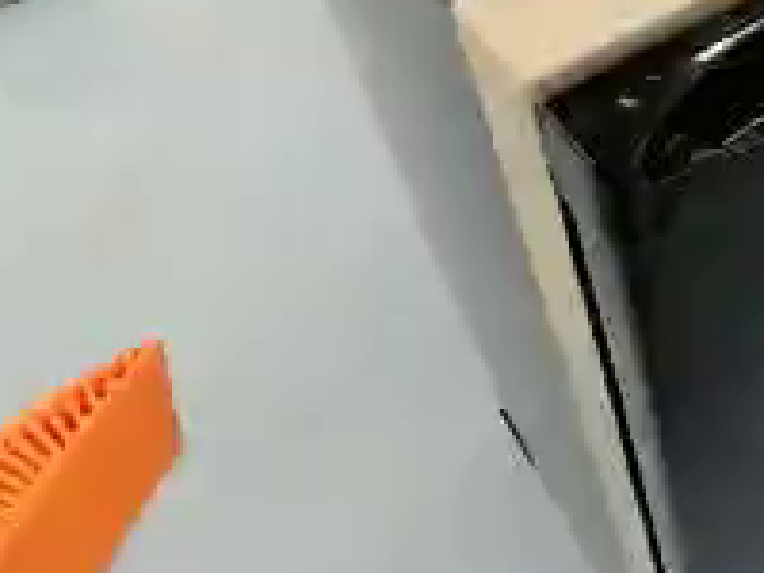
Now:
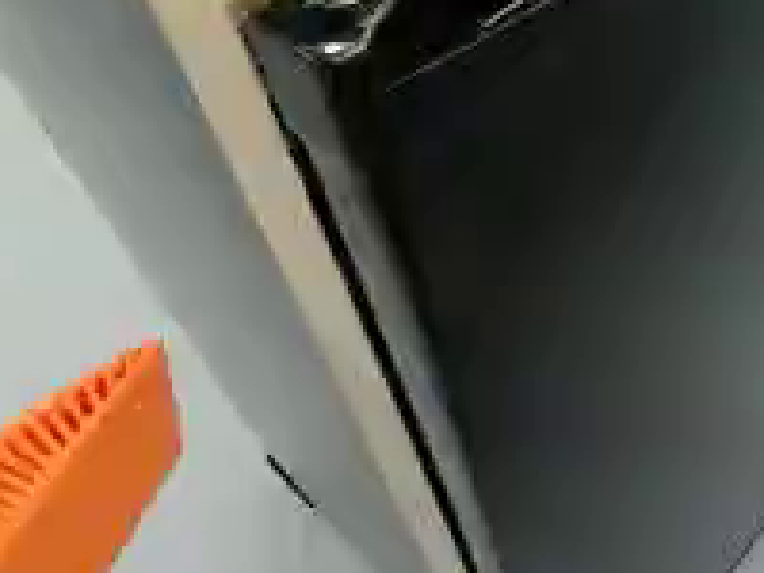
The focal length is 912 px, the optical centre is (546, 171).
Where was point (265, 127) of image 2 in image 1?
[543, 185]
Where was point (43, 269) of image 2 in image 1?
[344, 197]
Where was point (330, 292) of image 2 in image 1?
[577, 317]
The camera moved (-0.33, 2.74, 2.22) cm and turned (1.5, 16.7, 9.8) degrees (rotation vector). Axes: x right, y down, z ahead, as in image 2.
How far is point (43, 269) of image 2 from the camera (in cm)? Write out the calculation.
In image 1: (344, 197)
Lens distortion: small
Without the rotation = (344, 197) rotated by (-1.5, -16.7, -9.8) degrees = (48, 288)
Parallax in y = 288 - 269 = 19 px
Pixels from centre = 288 - 171 = 117 px
Depth = (focal length * move down - pixels from centre * move ahead) / parallax = (912 * 2.74 - 117 * 2.22) / 19 = (2498.88 - 259.74) / 19 = 2239.14 / 19 = 117.8 cm
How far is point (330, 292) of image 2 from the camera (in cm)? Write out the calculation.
In image 1: (577, 317)
Lens distortion: small
Without the rotation = (577, 317) rotated by (-1.5, -16.7, -9.8) degrees = (335, 362)
Parallax in y = 362 - 292 = 70 px
Pixels from centre = 362 - 171 = 191 px
Depth = (focal length * move down - pixels from centre * move ahead) / parallax = (912 * 2.74 - 191 * 2.22) / 70 = (2498.88 - 424.02) / 70 = 2074.86 / 70 = 29.6 cm
